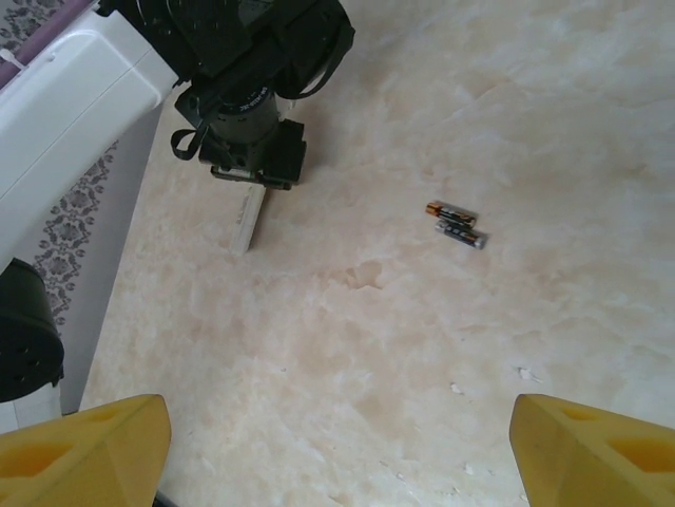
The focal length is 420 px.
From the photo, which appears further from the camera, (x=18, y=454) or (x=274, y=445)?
(x=274, y=445)

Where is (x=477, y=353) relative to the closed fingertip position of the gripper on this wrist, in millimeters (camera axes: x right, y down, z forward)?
(102, 35, 212)

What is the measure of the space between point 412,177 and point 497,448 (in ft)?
0.752

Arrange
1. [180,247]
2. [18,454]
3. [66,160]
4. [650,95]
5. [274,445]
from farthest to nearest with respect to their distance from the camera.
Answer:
[180,247] > [274,445] > [650,95] > [66,160] > [18,454]

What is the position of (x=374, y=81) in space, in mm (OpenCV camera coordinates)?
(40, -187, 440)

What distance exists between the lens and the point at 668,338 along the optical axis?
9.45 inches

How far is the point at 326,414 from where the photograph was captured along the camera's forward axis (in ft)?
1.223

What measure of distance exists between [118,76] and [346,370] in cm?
27.9

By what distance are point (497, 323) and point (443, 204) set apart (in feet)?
0.361

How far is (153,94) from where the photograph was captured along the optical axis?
0.819 feet

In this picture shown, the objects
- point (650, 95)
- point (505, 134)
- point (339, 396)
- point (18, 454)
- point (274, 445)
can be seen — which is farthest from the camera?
point (274, 445)

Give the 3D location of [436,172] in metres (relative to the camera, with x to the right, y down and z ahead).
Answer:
(0.087, -0.075, 0.366)

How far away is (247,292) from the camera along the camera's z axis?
1.583 ft

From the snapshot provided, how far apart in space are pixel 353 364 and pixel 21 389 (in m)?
0.245

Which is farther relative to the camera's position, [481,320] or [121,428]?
[481,320]

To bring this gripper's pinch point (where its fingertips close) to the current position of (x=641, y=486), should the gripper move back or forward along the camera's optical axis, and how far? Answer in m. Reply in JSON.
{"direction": "back", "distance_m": 0.036}

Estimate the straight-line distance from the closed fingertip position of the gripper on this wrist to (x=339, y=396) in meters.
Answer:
0.289

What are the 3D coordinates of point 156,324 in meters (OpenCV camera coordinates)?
(-0.257, 0.095, 0.585)

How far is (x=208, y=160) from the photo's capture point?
366mm

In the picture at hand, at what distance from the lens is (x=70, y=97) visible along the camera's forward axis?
0.753 ft

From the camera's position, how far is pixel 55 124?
0.231 meters

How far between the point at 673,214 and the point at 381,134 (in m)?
0.251

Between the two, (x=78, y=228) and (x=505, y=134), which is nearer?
(x=505, y=134)

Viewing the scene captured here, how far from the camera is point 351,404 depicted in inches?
14.15

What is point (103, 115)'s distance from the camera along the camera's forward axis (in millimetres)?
243

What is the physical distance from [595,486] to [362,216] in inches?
13.72

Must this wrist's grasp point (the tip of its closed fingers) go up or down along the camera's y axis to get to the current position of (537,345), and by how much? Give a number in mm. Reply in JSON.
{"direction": "down", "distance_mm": 25}
